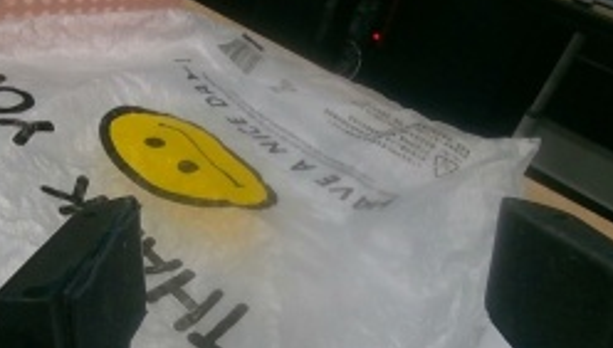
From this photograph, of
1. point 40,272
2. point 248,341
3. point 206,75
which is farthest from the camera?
point 206,75

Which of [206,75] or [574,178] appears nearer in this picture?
[206,75]

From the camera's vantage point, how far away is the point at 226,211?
293 millimetres

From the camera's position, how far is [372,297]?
0.29 meters

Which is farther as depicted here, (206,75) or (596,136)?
(596,136)

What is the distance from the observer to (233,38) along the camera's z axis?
0.46 meters

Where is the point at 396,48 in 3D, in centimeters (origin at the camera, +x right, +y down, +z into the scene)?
(34.0, -47.7, 211.9)

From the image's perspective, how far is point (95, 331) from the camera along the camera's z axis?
74 millimetres

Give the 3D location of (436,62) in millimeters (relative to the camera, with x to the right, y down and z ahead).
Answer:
(455, -390, 1969)

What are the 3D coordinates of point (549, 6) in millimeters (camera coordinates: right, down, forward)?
(464, -320, 1084)

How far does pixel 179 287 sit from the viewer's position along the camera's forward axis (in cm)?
25.3

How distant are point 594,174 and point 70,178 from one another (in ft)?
5.45

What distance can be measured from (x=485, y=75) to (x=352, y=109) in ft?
4.94

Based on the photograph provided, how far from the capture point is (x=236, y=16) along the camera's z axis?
1.59 m

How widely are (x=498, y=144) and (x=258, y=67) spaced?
192 millimetres

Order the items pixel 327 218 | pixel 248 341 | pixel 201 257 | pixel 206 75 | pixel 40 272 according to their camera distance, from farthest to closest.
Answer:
pixel 206 75 > pixel 327 218 > pixel 201 257 > pixel 248 341 > pixel 40 272

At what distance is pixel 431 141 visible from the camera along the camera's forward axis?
1.239 ft

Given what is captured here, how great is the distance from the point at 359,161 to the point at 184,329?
188 mm

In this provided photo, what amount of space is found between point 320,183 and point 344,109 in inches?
3.14

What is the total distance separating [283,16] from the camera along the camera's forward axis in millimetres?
1629

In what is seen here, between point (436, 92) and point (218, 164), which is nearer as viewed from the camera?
point (218, 164)

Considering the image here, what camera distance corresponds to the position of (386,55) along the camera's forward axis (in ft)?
7.08

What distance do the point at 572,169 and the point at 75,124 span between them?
162.2 cm
